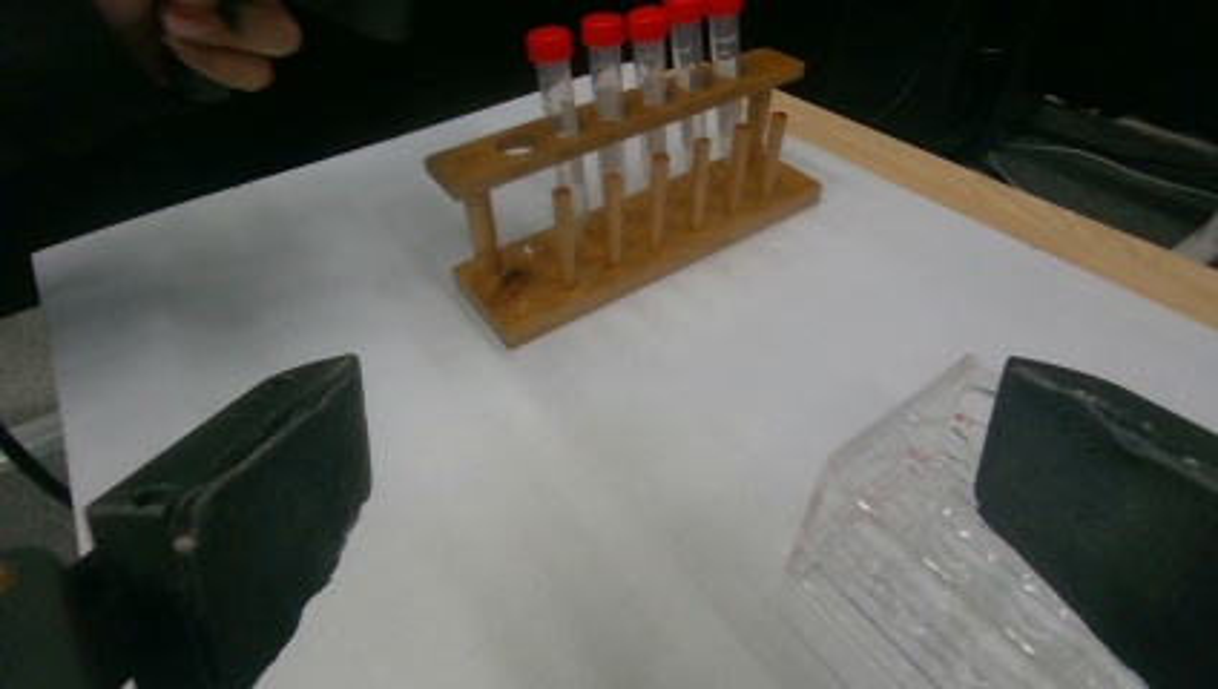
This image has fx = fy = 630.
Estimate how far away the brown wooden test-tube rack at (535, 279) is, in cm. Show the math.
True size ≈ 19.0 cm
Edge pixels: (476, 249), (778, 148)
Apparent size = sqrt((778 - 476)^2 + (249 - 148)^2) = 318 px
Depth = focal length * true size / apparent size = 630 * 19.0 / 318 = 37.6 cm
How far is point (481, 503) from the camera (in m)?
0.266
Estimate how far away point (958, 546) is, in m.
0.179
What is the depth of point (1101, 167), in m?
1.599
